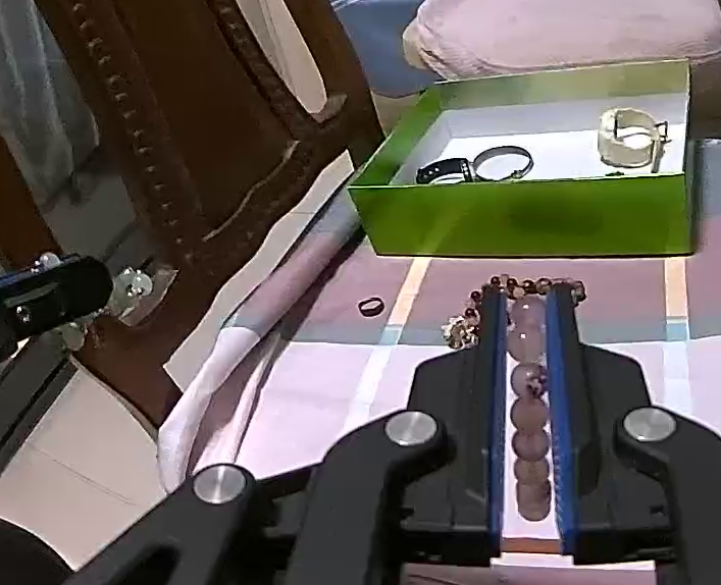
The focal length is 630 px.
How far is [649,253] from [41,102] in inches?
61.56

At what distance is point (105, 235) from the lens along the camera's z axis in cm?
143.4

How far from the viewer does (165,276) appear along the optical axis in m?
0.453

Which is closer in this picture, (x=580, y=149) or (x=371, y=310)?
(x=371, y=310)

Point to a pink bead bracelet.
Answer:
[527,401]

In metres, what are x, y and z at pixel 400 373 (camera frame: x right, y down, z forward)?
(0.026, 0.057, 0.444)

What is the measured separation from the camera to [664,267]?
1.374ft

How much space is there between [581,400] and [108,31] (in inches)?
16.77

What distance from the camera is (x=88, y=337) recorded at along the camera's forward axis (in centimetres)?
38.8

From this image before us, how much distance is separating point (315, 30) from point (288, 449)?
0.399m

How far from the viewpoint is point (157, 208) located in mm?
441

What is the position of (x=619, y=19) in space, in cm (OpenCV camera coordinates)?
(28.6, -30.4, 61.2)

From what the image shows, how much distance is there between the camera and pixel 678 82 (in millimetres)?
515

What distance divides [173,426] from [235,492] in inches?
15.08

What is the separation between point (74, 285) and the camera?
0.666ft

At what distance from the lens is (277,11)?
1.578 meters

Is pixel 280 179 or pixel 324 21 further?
pixel 324 21

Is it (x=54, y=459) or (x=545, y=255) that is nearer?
(x=545, y=255)
